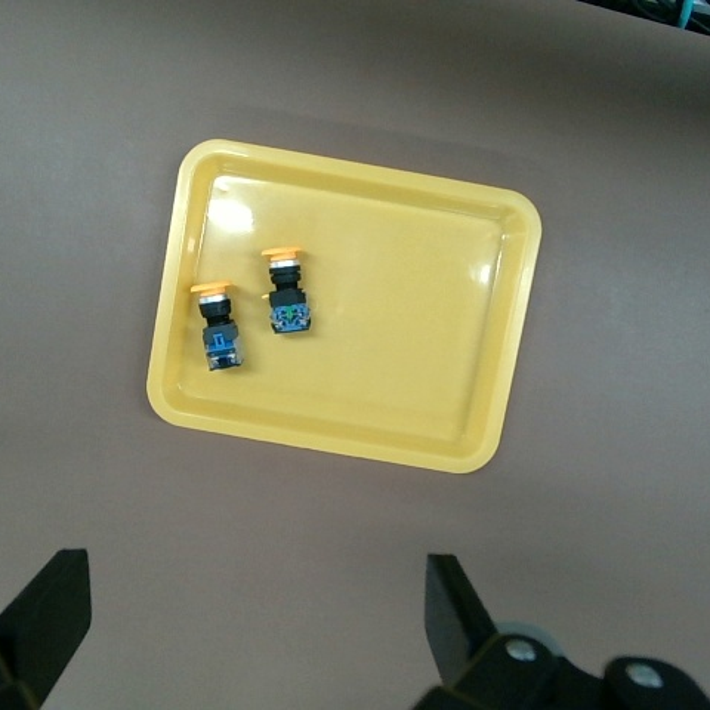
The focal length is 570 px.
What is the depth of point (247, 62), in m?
0.535
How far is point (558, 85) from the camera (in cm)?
53.2
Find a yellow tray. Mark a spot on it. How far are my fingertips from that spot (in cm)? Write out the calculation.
Where the fingertips would meet: pixel (263, 565), depth ≈ 16.4 cm
Yellow tray: pixel (417, 262), depth ≈ 54.7 cm
Ahead = object depth − fingertip depth = 54.7 − 16.4 = 38.3 cm
Right of the fingertips ≈ 12.2 cm
Down from the fingertips ≈ -15.0 cm
Total distance = √(ahead² + right² + down²) = √(38.3² + 12.2² + (-15.0)²) = 42.9 cm
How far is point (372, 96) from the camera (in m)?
0.536
